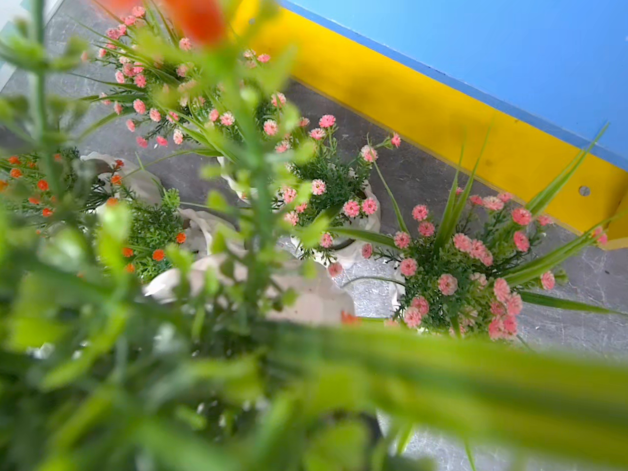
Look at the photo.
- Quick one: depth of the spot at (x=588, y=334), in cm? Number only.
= 32.6
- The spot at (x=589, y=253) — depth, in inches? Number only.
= 13.1
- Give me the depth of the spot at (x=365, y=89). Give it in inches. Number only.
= 15.3
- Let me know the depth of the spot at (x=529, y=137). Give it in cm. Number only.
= 34.8
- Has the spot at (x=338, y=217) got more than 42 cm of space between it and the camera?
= no
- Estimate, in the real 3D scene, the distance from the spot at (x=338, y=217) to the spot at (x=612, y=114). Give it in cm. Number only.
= 18.8
